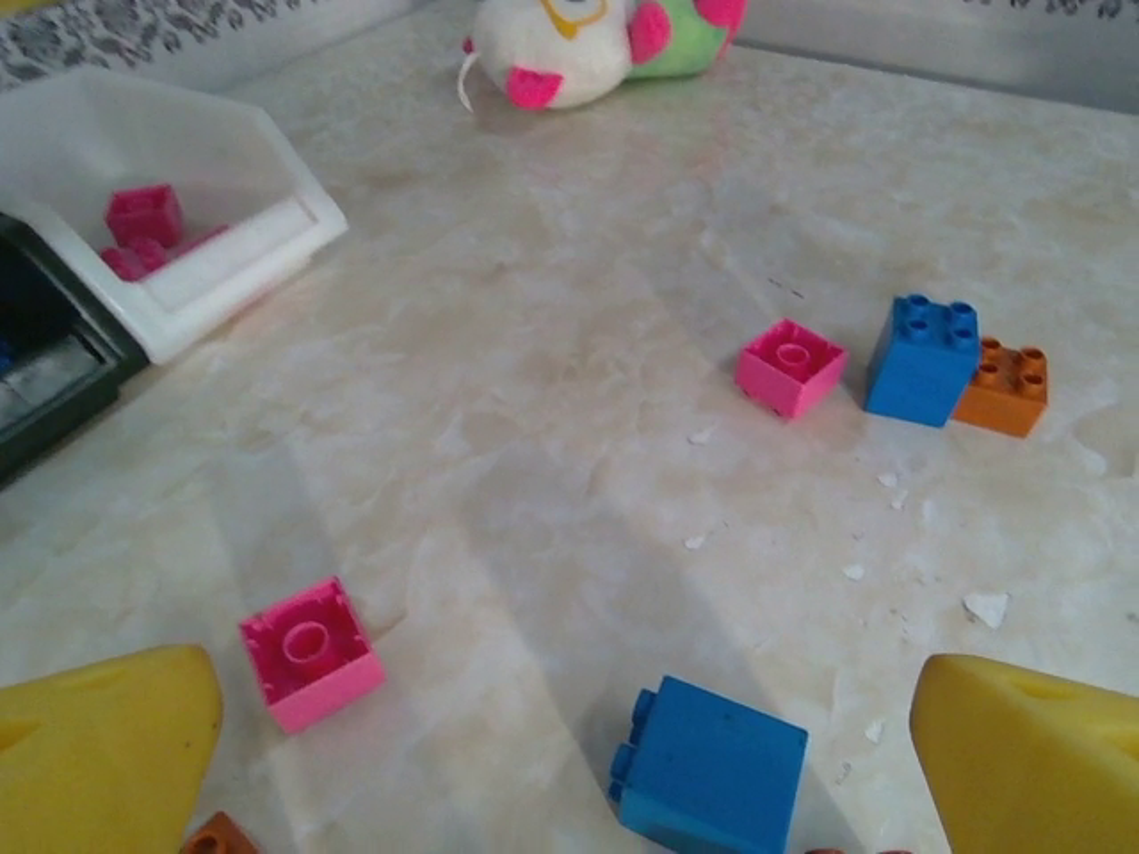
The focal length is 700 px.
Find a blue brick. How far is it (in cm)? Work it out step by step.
Pixel: (712, 780)
Edges: (622, 744), (793, 811)
Apparent size = √((793 − 622)² + (811 − 744)²) = 184 px
True size ≈ 4.3 cm
Distance = focal length × true size ÷ apparent size = 700 × 4.3 ÷ 184 = 16.4 cm
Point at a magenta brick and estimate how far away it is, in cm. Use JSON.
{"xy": [312, 650], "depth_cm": 21.1}
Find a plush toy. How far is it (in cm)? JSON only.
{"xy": [588, 45], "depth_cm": 46.2}
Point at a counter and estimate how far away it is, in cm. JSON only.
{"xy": [588, 463], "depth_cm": 27.9}
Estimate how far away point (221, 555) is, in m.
0.253
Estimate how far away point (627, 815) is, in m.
0.180
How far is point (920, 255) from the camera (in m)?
0.372
